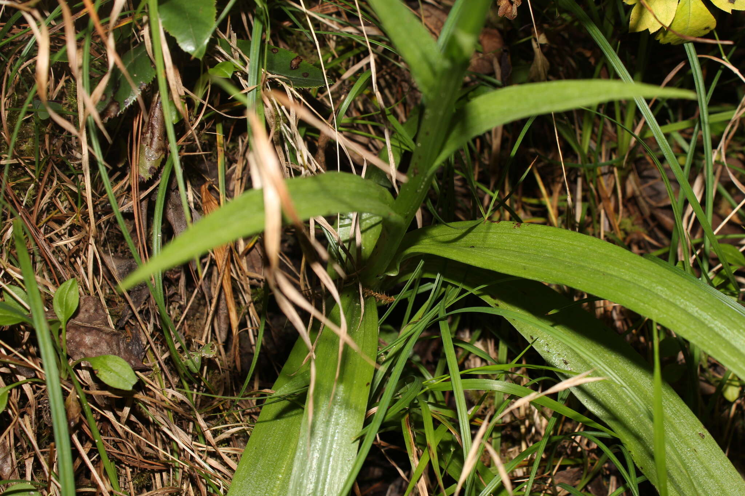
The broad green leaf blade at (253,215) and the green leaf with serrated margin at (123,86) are 12.6 centimeters apart.
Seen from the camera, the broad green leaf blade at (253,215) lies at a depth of 14.7 centimeters.
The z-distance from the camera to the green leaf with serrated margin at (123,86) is 22.8 centimeters.
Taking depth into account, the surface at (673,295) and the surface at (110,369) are 22.7 centimeters apart.
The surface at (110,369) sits 22.7 centimeters from the camera.
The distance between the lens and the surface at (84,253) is 24.6 centimeters.
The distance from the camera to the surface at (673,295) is 19.2 centimeters.
